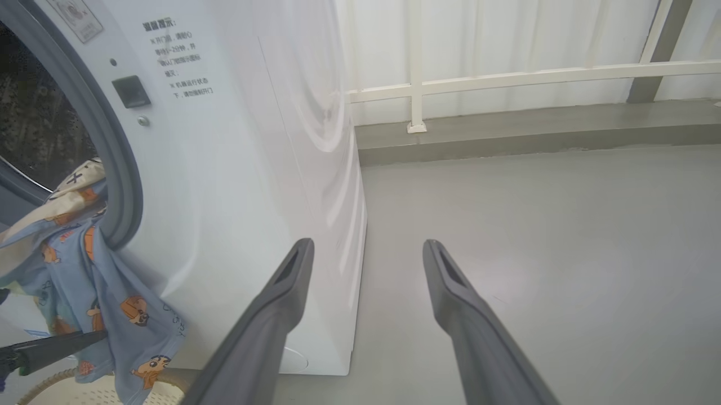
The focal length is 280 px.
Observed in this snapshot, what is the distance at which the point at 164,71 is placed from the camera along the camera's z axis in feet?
0.58

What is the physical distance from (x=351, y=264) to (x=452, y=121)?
2.943 ft

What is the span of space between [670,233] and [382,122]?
38.69 inches

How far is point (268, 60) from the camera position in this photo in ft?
0.71

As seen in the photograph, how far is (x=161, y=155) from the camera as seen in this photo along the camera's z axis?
239 millimetres

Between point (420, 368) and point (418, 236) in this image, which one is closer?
point (420, 368)

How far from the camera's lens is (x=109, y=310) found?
325 mm

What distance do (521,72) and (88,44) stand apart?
1.19m

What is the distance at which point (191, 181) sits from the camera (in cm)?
23.5

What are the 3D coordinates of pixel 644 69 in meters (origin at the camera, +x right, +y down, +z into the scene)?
(0.994, -0.540, 0.907)

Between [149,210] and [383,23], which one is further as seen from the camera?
[383,23]

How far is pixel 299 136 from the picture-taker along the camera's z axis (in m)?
0.28

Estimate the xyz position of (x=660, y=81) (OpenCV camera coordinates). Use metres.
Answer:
(1.148, -0.546, 0.987)

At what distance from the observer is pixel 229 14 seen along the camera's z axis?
0.17 metres

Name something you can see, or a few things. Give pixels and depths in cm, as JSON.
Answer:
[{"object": "grey gasket", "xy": [121, 169], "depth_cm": 25.0}]

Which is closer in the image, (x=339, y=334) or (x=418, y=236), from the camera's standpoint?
(x=339, y=334)

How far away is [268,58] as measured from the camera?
21.8 centimetres

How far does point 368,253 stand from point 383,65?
73.3 centimetres
